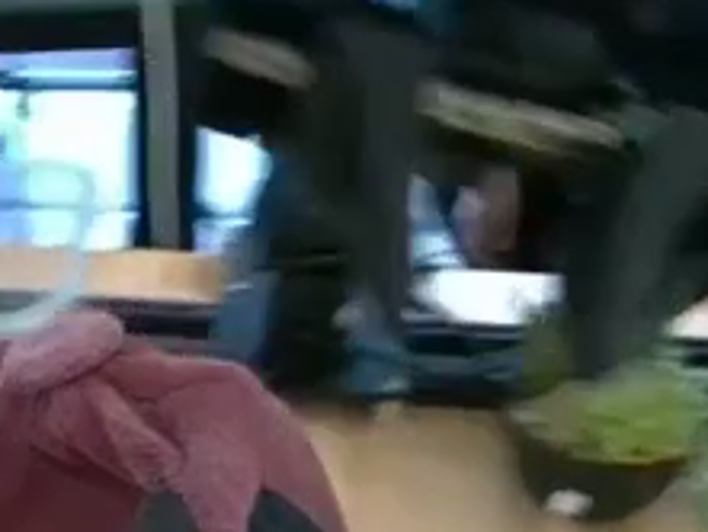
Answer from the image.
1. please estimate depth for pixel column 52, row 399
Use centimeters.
11.7
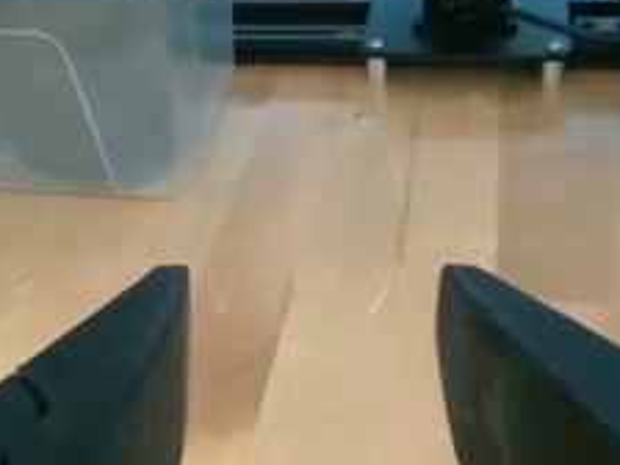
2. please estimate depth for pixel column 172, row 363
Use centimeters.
9.5
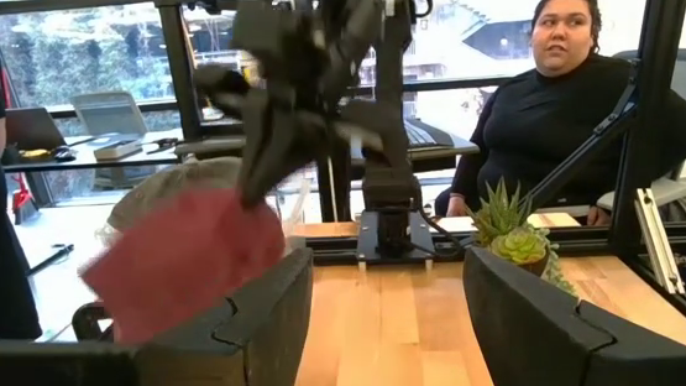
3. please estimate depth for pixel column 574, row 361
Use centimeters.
6.1
